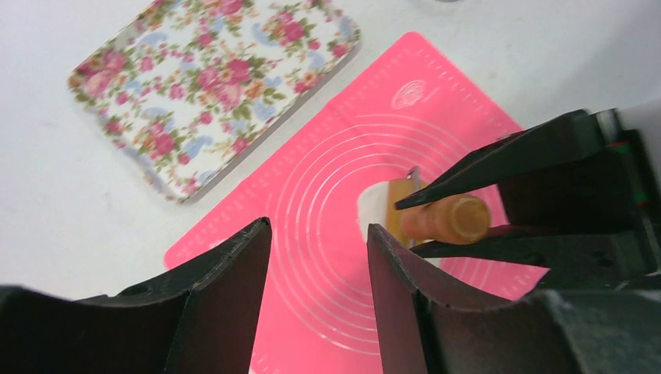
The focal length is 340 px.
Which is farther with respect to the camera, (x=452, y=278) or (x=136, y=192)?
(x=136, y=192)

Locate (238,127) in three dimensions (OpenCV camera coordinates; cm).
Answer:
(-10.5, -7.4, 39.2)

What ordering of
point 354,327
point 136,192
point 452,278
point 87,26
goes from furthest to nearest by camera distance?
1. point 87,26
2. point 136,192
3. point 354,327
4. point 452,278

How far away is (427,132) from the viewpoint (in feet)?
1.269

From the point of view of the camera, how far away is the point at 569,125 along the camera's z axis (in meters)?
0.155

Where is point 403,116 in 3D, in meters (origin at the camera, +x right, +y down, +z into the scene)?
(0.087, -0.086, 0.390)

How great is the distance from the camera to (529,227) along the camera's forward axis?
0.205 metres

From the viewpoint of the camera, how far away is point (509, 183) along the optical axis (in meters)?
0.232

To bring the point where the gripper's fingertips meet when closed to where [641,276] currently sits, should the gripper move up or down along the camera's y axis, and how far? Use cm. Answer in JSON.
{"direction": "down", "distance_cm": 2.2}

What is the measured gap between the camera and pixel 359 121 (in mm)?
391

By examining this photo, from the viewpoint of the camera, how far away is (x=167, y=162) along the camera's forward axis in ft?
1.276

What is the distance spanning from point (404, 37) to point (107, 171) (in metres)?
0.386

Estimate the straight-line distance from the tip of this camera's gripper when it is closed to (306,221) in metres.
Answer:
0.230

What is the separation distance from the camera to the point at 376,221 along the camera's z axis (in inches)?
14.76

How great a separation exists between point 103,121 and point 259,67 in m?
0.192

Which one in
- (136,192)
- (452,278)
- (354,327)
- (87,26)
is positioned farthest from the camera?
(87,26)

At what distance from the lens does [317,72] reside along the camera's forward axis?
0.398 m

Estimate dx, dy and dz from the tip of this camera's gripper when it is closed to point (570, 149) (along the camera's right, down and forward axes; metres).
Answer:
(0.120, -0.036, 0.009)

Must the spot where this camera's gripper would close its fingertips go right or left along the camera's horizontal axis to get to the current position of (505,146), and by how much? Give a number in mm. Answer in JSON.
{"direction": "right", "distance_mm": 103}

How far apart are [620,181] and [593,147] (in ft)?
0.066

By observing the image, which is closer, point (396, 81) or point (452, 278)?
point (452, 278)

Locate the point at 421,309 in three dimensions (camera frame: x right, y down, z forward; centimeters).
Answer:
(1.8, 2.3, 6.4)

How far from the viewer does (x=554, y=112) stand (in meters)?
0.386

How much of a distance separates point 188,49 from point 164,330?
0.424 meters

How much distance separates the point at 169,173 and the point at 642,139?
40.3cm

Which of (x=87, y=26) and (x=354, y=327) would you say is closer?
(x=354, y=327)

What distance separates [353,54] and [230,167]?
19.7cm
